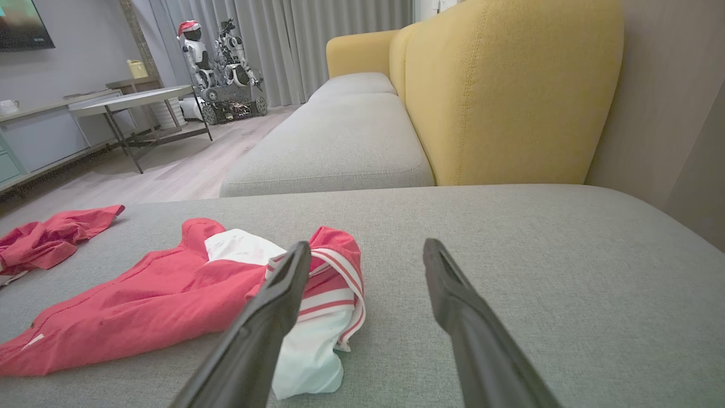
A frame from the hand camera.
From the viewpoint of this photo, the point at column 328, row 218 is 16.3 in away.
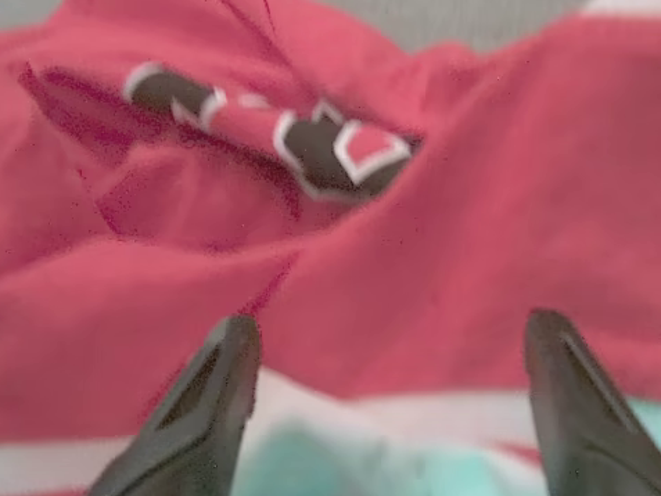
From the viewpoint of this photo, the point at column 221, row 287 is 5.6 in away.
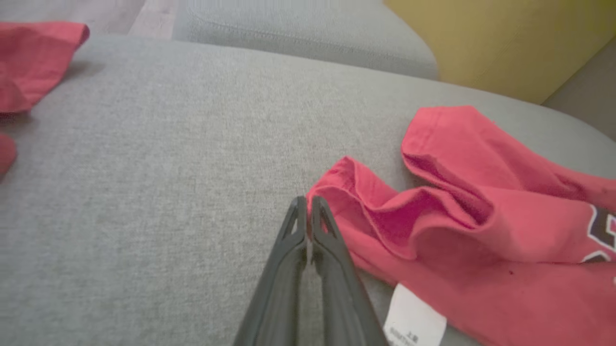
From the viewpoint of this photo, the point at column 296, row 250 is 3.0 in away.
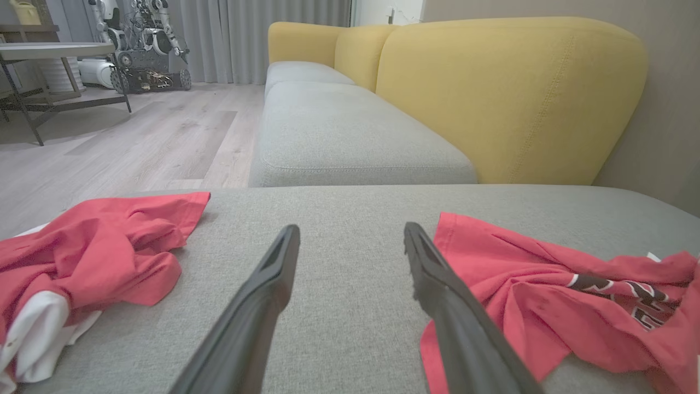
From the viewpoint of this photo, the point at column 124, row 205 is 11.5 in away.
